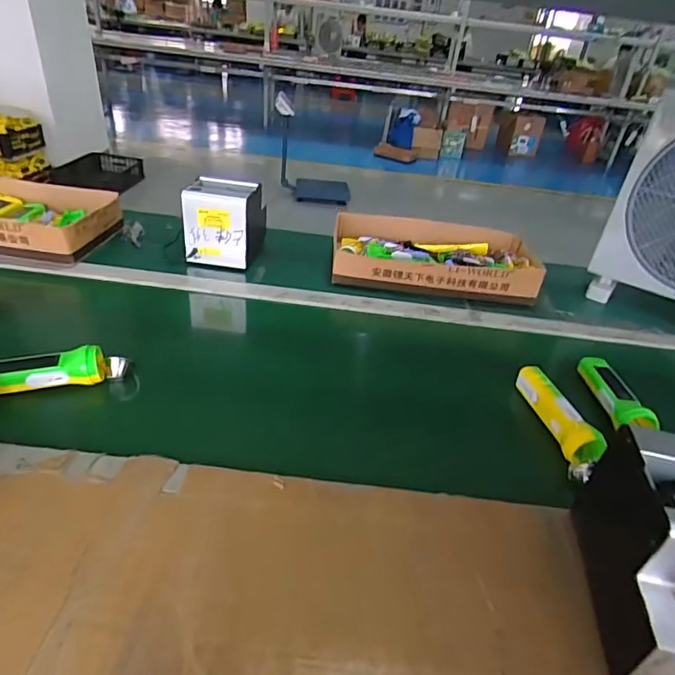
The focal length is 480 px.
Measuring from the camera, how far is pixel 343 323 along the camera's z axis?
40.44 inches

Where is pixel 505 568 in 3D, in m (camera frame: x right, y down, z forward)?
(0.169, 0.231, 0.481)

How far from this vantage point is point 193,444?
1.02 meters

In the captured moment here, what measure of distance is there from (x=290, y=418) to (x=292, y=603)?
61.3 centimetres

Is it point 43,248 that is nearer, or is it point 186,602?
point 186,602

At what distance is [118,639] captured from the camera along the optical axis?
0.40 metres

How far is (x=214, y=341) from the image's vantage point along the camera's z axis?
105.1 cm

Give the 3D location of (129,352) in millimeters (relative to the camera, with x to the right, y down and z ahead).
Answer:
(-439, 32, 1015)

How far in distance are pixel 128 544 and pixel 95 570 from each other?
3.3 centimetres

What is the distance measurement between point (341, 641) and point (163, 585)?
0.549 ft

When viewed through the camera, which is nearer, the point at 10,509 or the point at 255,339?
the point at 10,509

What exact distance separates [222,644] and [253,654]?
0.089ft

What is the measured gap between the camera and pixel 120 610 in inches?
16.40

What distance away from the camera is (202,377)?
1049 millimetres

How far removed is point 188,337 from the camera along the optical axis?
40.99 inches

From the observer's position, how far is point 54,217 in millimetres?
998

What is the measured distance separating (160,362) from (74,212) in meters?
0.36

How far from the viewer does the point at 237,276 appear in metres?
0.96

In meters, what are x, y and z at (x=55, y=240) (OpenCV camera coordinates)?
(-0.509, -0.175, 0.866)

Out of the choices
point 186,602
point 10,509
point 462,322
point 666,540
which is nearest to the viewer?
point 666,540

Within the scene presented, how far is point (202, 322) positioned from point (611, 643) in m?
0.85

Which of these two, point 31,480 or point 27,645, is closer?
point 27,645

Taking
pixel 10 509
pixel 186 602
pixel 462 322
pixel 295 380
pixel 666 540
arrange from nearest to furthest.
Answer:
1. pixel 666 540
2. pixel 186 602
3. pixel 10 509
4. pixel 462 322
5. pixel 295 380
